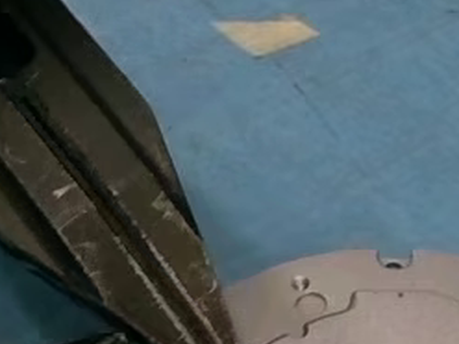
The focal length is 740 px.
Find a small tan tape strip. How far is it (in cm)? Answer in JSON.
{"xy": [267, 32], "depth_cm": 24.2}
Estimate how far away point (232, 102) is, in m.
0.216
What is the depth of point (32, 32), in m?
0.115
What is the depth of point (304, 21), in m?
0.246
